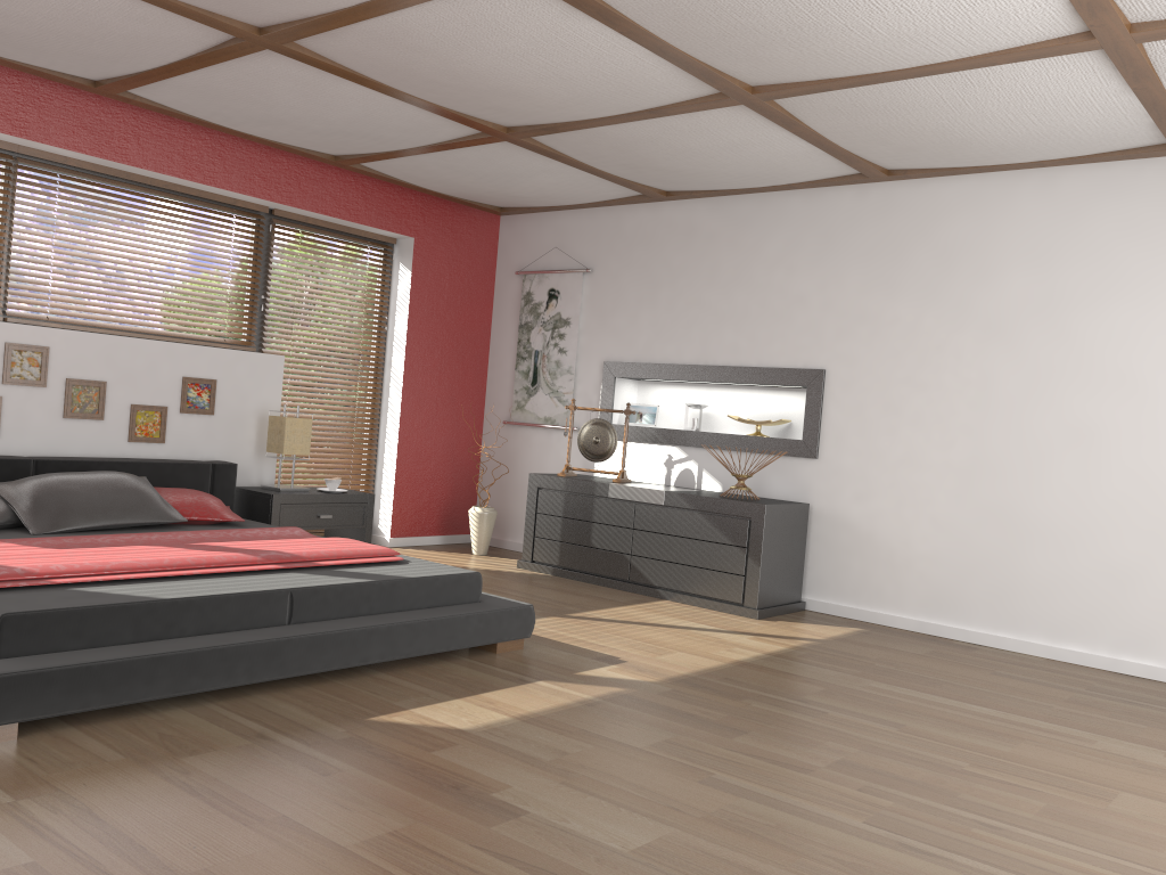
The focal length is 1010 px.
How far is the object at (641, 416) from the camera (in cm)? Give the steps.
Opposite edges: (628, 418), (656, 418)
Physical span ≈ 18.4 cm
Apparent span = 656 − 628 = 28 px
Distance = focal length × physical span ÷ apparent span = 1010 × 18.4 ÷ 28 = 663.7 cm
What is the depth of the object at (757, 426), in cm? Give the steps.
Opposite edges: (729, 417), (790, 422)
Physical span ≈ 37.7 cm
Apparent span = √((790 − 729)² + (422 − 417)²) = 61 px
Distance = focal length × physical span ÷ apparent span = 1010 × 37.7 ÷ 61 = 624.2 cm
